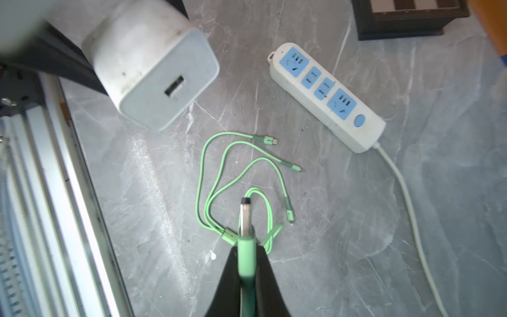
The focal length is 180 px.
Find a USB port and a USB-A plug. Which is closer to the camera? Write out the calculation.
USB port: at (174, 85), depth: about 9.5 cm
USB-A plug: at (245, 217), depth: about 7.4 cm
Comparison: 7.4 < 9.5
Closer: USB-A plug
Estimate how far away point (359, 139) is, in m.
0.253
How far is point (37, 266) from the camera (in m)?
0.240
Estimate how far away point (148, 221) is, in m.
0.253
